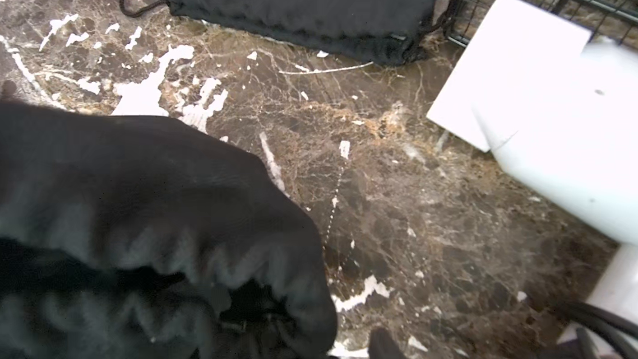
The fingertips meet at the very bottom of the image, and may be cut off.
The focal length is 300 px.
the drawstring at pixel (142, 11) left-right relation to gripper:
left
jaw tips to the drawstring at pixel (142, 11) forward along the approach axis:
217 millimeters
